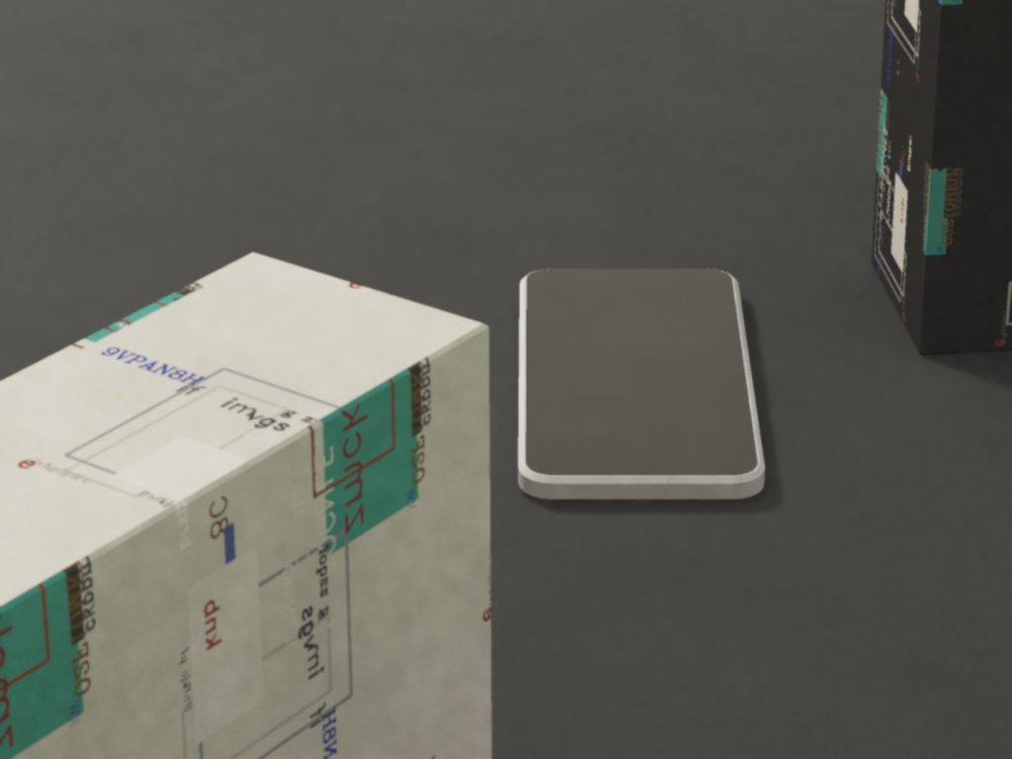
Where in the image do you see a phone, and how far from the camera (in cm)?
(635, 387), 91.5 cm

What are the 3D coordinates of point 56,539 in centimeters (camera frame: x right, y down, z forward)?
(-7.7, 2.7, 52.8)

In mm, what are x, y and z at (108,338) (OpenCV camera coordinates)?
(-77, -8, 599)

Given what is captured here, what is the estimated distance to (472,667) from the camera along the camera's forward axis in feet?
2.078

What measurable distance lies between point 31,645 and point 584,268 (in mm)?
514

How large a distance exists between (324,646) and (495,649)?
0.214 m

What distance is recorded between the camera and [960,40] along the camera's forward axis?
2.976 ft

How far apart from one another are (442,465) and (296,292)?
1.86 inches

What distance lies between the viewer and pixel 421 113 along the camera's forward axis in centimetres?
113.8

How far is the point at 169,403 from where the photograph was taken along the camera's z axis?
0.573m

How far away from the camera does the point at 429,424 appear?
0.597 metres

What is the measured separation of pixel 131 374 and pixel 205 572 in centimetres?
5.3

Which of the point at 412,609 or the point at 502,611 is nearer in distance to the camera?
the point at 412,609

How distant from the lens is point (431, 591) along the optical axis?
0.613m

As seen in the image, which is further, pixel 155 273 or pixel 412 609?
pixel 155 273

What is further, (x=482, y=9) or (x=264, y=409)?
(x=482, y=9)

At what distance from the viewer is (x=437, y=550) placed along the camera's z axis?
2.004ft

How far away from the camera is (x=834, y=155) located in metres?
1.099
